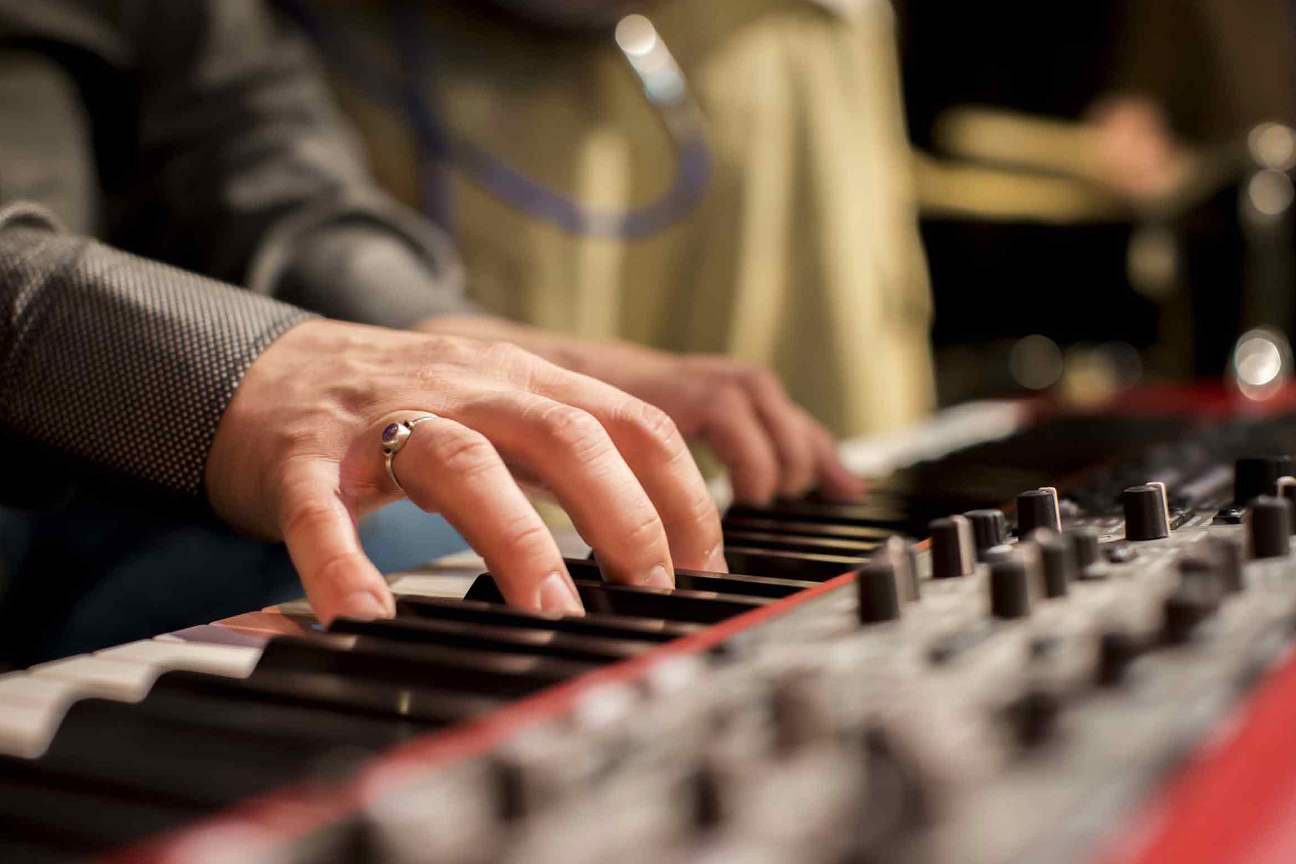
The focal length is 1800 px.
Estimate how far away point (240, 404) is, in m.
0.604
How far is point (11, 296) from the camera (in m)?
0.621
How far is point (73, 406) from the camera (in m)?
0.624
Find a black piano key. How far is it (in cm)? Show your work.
Position in the image: (209, 746)
Opposite edges: (49, 746), (420, 732)
Size in the image = √((420 − 49)² + (746 − 732)²) = 371 px
Physical size ≈ 8.2 cm
Distance = focal length × physical size / size in the image = 1800 × 8.2 / 371 = 39.8 cm
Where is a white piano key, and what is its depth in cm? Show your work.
Position in the image: (187, 656)
Opposite edges: (93, 654), (259, 660)
Size in the image = √((259 − 93)² + (660 − 654)²) = 166 px
Physical size ≈ 4.3 cm
Distance = focal length × physical size / size in the image = 1800 × 4.3 / 166 = 46.6 cm
